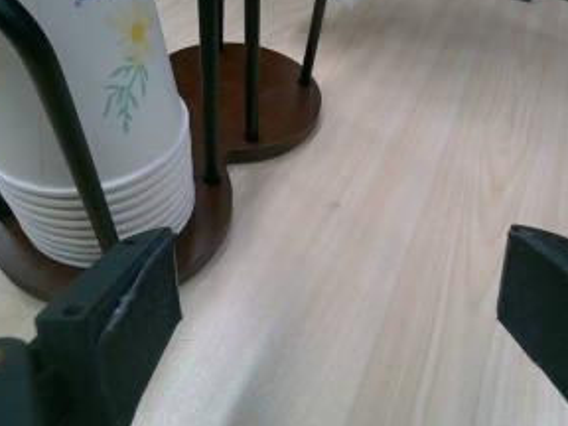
Prompt: i need the depth for point [300, 286]
1) 18.9 centimeters
2) 30.9 centimeters
3) 11.6 centimeters
4) 7.1 centimeters
Response: 1

Prompt: i need the depth for point [8, 60]
1) 52.6 centimeters
2) 24.1 centimeters
3) 5.1 centimeters
4) 11.0 centimeters
Response: 4

Prompt: i need the depth for point [284, 383]
1) 53.1 centimeters
2) 29.3 centimeters
3) 16.1 centimeters
4) 8.9 centimeters
Response: 3

Prompt: i need the depth for point [288, 231]
1) 20.9 centimeters
2) 6.1 centimeters
3) 11.3 centimeters
Response: 1

Prompt: i need the depth for point [460, 152]
1) 13.1 centimeters
2) 26.0 centimeters
3) 6.6 centimeters
Response: 2

